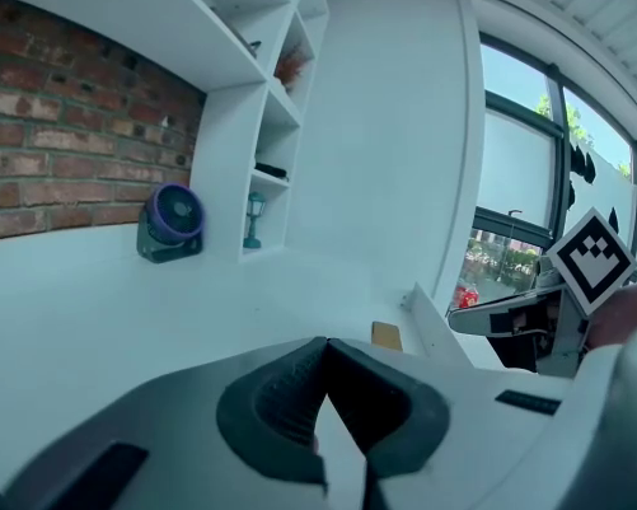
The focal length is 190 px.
- How far does pixel (254, 337) lie from the point of view of this shot?
- Looks like 248 millimetres.
- Camera-wise, pixel (277, 332) or pixel (413, 314), which is closer?
- Pixel (277, 332) is closer.
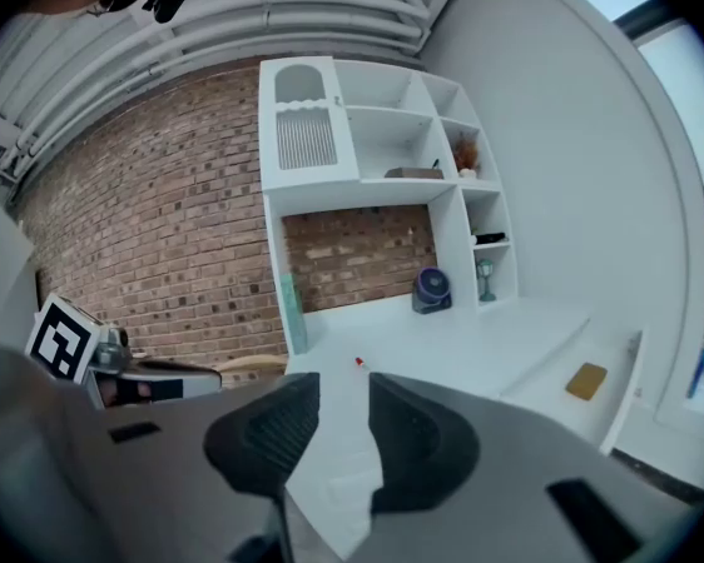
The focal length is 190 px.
- How far does pixel (390, 426) lie from the point of view of this shot?
- Looks like 82 millimetres.
- Camera-wise, pixel (337, 312) or pixel (291, 178), which is closer?
- Pixel (291, 178) is closer.
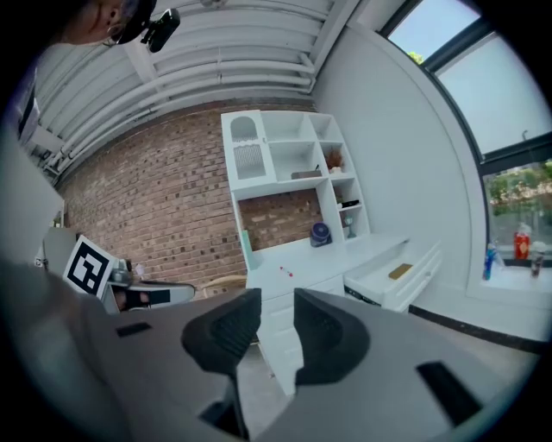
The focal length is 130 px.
- How far does pixel (340, 201) lie from the point of view of this shot?
- Looks like 1166 millimetres.
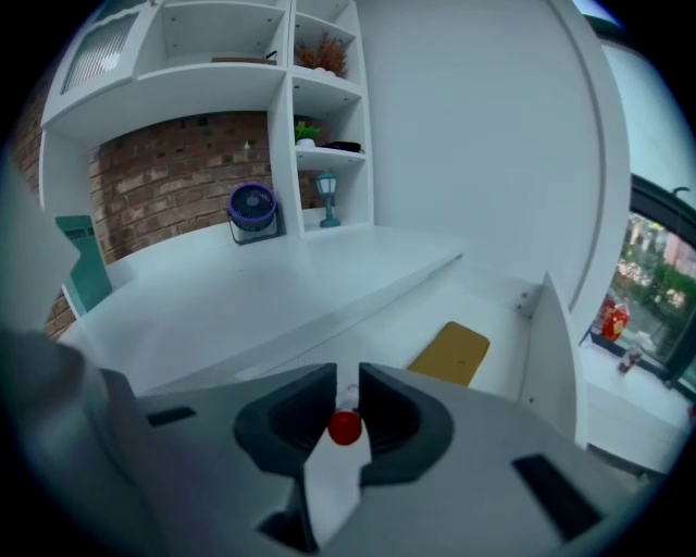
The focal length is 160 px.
- How far does pixel (447, 320) lie from the point of view of this shot?
- Looks like 283 millimetres.
